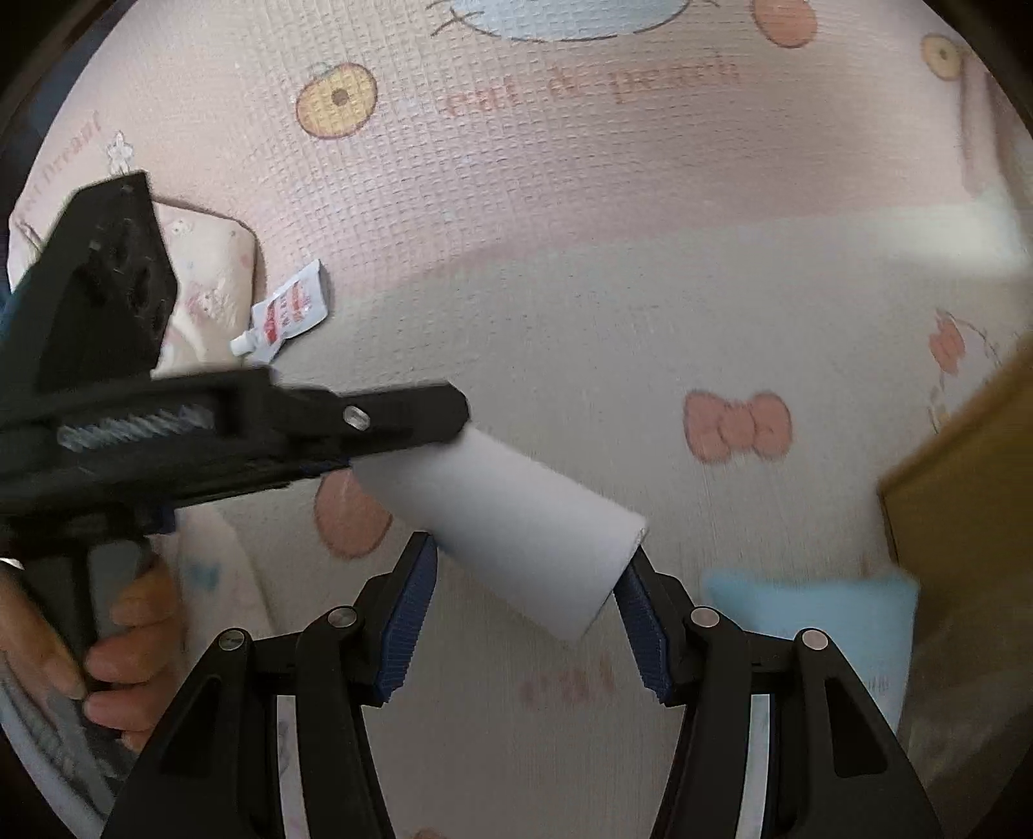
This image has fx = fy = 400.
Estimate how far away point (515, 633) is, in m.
0.16
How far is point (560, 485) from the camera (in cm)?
11.5
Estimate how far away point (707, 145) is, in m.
0.21
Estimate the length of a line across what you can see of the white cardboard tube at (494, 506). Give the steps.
Physical span ≈ 3.8 cm
Endpoints: (460, 562), (525, 456)
Span in pixels = √((525 − 460)² + (562 − 456)²) = 124 px
